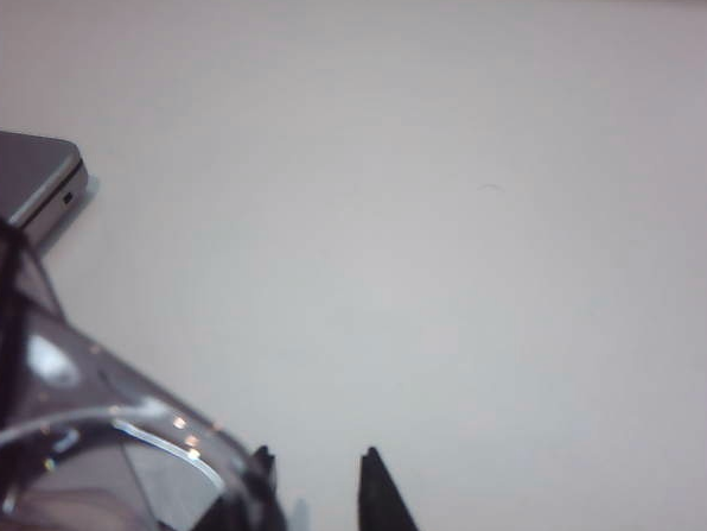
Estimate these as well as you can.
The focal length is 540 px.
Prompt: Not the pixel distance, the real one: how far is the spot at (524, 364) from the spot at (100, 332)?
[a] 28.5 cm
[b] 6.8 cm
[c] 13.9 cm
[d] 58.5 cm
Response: c

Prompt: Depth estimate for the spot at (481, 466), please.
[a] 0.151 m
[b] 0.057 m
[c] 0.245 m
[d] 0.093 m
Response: a

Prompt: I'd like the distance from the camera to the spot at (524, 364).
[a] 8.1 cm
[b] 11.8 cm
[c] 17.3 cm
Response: c

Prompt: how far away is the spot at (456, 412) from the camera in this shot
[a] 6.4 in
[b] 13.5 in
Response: a

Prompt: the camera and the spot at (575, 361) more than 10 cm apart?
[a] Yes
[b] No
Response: a

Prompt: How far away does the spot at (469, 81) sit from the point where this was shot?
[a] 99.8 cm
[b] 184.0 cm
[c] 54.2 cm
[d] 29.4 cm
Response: d

